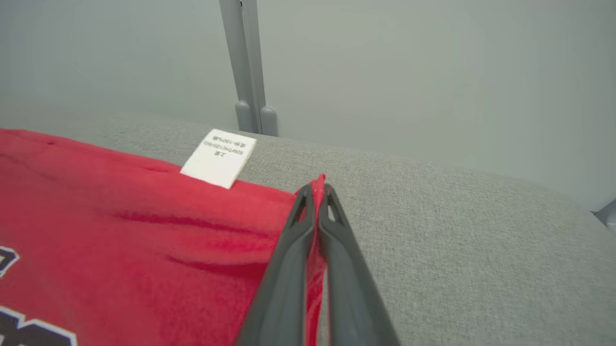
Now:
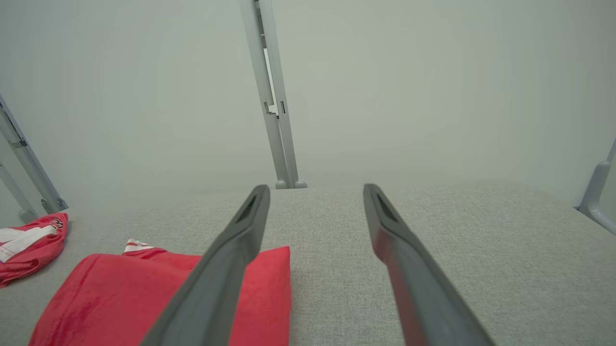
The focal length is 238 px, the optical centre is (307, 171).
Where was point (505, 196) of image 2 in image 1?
[556, 239]
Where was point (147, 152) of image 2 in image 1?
[59, 26]
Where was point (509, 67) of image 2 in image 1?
out of view
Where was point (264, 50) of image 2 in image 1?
out of view
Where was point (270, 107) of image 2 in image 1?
out of view
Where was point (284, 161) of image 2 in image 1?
[247, 76]
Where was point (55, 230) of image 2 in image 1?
out of view
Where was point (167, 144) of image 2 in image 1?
[83, 17]
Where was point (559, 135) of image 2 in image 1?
out of view
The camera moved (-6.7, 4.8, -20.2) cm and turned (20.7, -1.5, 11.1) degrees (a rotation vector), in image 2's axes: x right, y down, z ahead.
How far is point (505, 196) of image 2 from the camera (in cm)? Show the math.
Match in image 1: (556, 239)
Lens distortion: too large to triangulate
Depth ≈ 38.6 cm
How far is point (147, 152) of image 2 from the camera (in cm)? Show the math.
Match in image 1: (59, 26)
Lens distortion: too large to triangulate
Depth ≈ 84.3 cm
